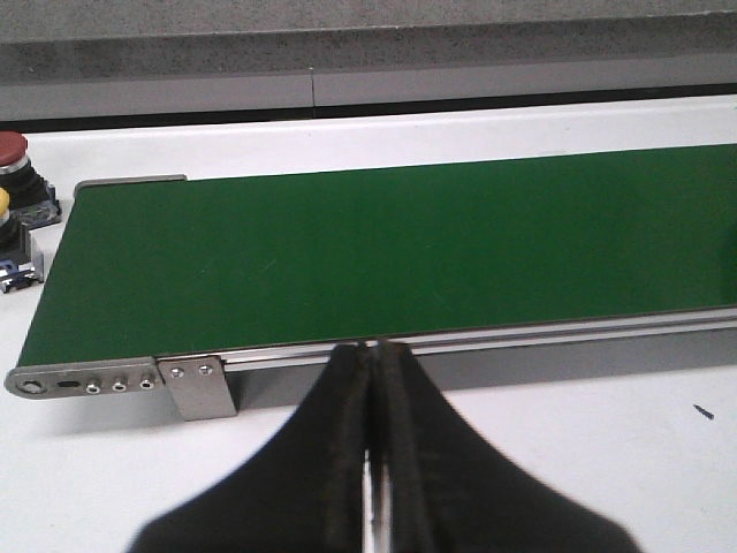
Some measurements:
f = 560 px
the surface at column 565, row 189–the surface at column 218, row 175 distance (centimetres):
30.2
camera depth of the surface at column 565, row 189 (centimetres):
40.6
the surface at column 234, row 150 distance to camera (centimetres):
54.2
